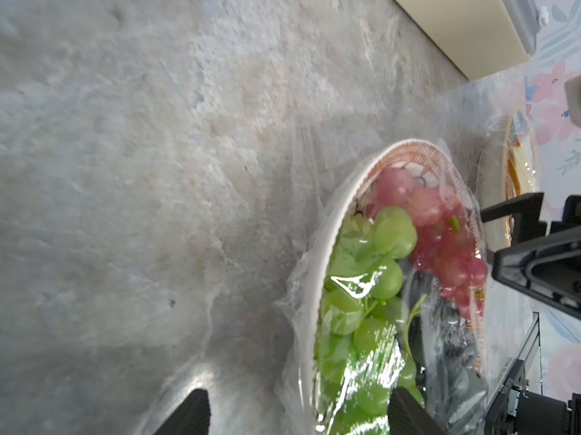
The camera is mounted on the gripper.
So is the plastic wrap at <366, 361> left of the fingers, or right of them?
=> Right.
